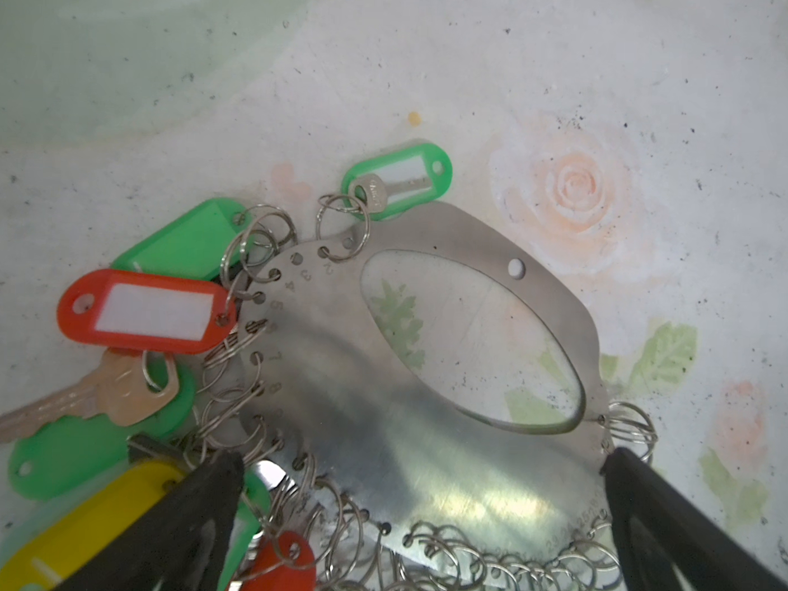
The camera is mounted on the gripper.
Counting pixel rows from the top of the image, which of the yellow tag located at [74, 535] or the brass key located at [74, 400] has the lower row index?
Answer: the brass key
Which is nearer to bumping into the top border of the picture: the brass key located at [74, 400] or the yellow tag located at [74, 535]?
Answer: the brass key
